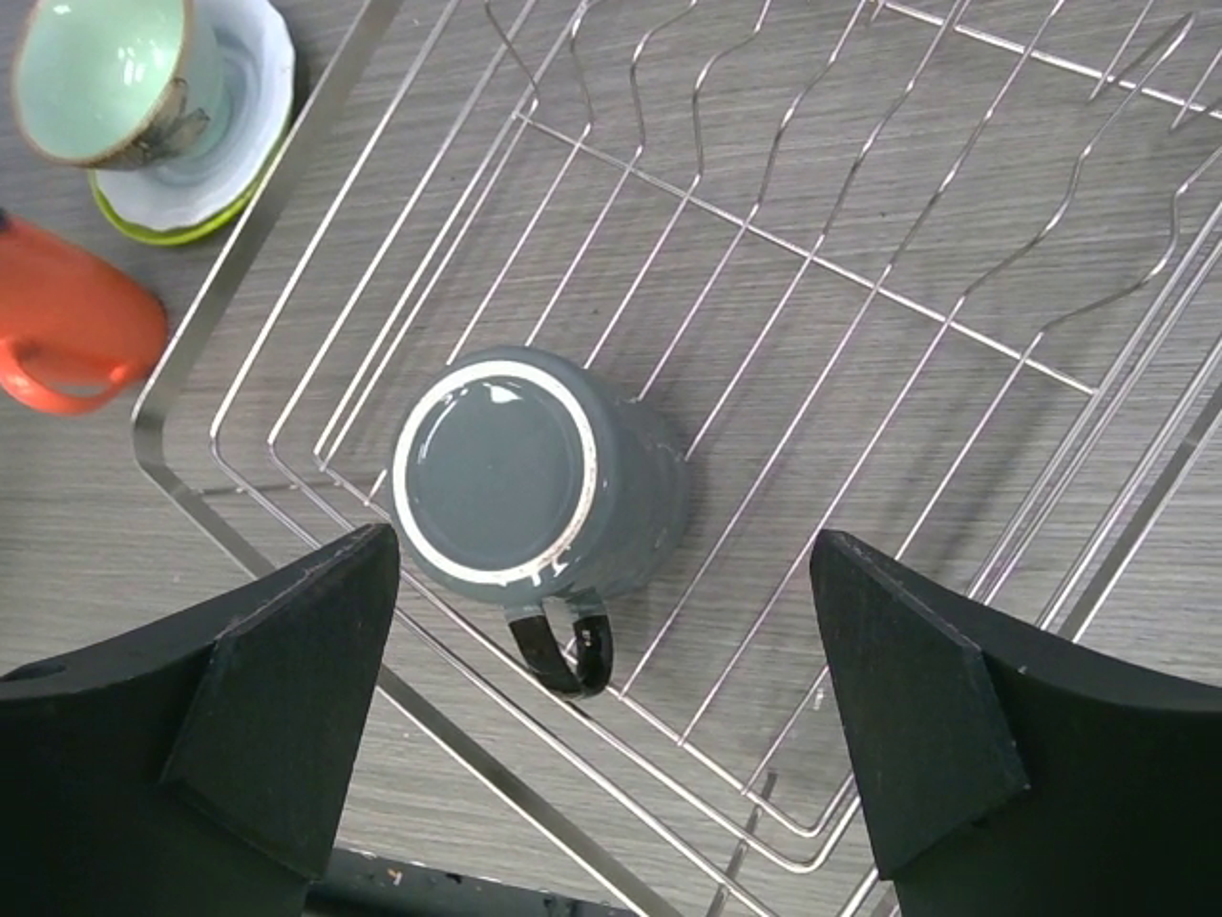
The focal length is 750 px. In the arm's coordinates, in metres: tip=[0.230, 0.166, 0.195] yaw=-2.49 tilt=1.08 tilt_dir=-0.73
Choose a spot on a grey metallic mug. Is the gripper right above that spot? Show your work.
Grey metallic mug: pixel (541, 482)
Where the gripper would land: (748, 570)
Error right in the picture ≈ -0.045 m
Error up in the picture ≈ 0.024 m
Picture right, in the arm's axes = (cos(yaw), sin(yaw)) = (cos(-2.49), sin(-2.49)) = (-0.795, -0.606)
Picture up, in the arm's axes = (-sin(yaw), cos(yaw)) = (0.606, -0.795)
Move = error right * picture right + error up * picture up = -0.045 * (-0.795, -0.606) + 0.024 * (0.606, -0.795) = (0.050, 0.008) m
Goal = tip + move = (0.230, 0.166) + (0.050, 0.008) = (0.280, 0.174) m
Distance to move = sqrt(0.050^2 + 0.008^2) = 0.051 m
Lined up (within 0.02 m)? 0.051 >= 0.02, so no
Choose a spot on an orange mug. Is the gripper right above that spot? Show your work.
Orange mug: pixel (83, 325)
Where the gripper would land: (748, 570)
Error right in the picture ≈ -0.325 m
Error up in the picture ≈ 0.122 m
Picture right, in the arm's axes = (cos(yaw), sin(yaw)) = (cos(-2.49), sin(-2.49)) = (-0.795, -0.606)
Picture up, in the arm's axes = (-sin(yaw), cos(yaw)) = (0.606, -0.795)
Move = error right * picture right + error up * picture up = -0.325 * (-0.795, -0.606) + 0.122 * (0.606, -0.795) = (0.332, 0.100) m
Goal = tip + move = (0.230, 0.166) + (0.332, 0.100) = (0.562, 0.266) m
Distance to move = sqrt(0.332^2 + 0.100^2) = 0.347 m
Lined up (within 0.02 m)? 0.347 >= 0.02, so no
